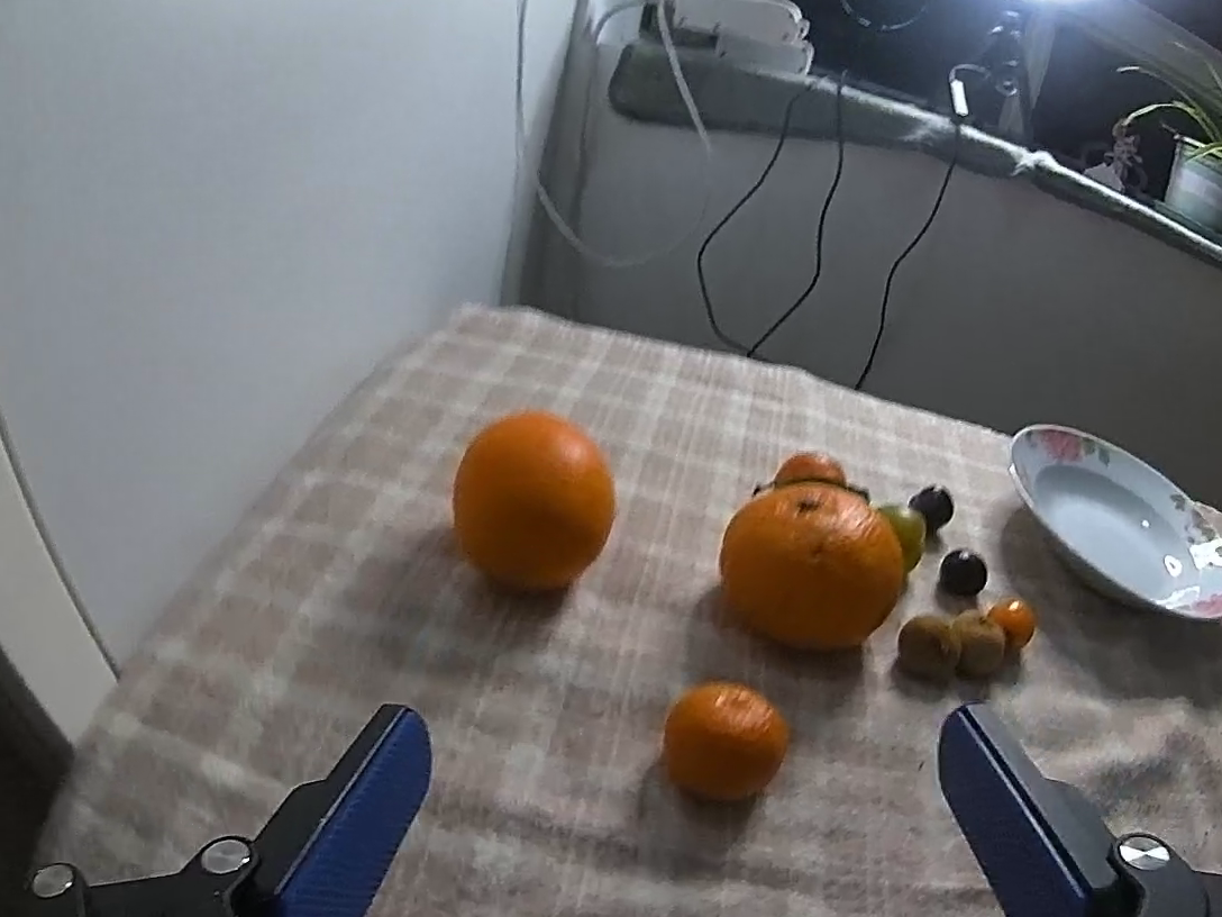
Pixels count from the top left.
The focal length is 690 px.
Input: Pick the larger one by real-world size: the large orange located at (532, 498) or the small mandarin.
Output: The large orange.
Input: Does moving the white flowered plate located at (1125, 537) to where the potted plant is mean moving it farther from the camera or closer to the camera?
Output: Farther.
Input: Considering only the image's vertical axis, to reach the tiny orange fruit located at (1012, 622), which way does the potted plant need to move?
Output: Down.
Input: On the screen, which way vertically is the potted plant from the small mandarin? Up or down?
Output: Up.
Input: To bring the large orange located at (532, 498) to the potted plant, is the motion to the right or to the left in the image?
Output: Right.
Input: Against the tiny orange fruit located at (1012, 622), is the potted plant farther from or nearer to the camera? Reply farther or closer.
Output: Farther.
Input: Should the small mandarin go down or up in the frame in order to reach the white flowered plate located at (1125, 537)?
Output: Up.
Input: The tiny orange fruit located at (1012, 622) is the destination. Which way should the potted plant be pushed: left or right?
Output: Left.
